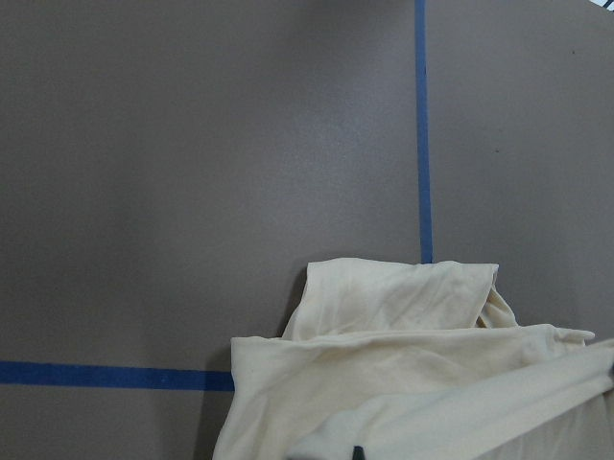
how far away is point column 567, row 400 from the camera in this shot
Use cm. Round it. Approximately 28 centimetres
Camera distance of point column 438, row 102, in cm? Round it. Approximately 35 centimetres
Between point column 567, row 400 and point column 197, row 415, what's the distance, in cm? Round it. Approximately 22 centimetres
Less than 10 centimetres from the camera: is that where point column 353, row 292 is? No
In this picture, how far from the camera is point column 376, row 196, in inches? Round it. Approximately 12 inches
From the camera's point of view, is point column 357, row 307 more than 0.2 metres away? Yes
